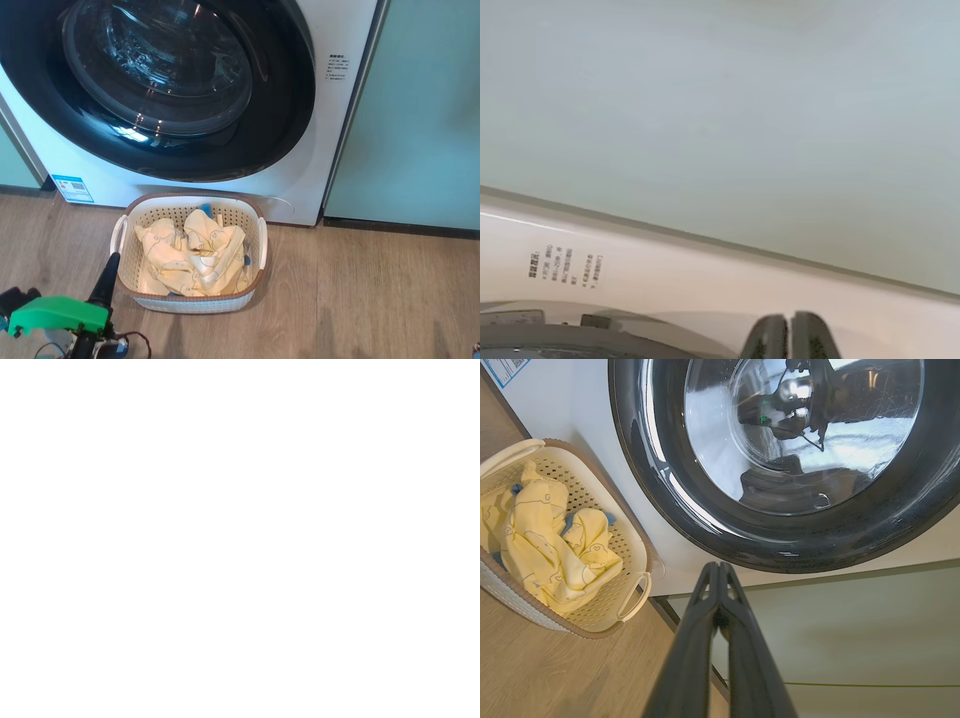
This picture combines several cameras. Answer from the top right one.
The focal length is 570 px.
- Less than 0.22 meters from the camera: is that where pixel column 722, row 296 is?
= no
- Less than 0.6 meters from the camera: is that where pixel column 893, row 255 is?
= yes
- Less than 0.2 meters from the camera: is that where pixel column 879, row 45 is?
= no
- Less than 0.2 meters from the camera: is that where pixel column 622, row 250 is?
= no
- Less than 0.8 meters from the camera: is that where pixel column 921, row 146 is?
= yes
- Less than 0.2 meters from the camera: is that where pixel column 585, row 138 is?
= no
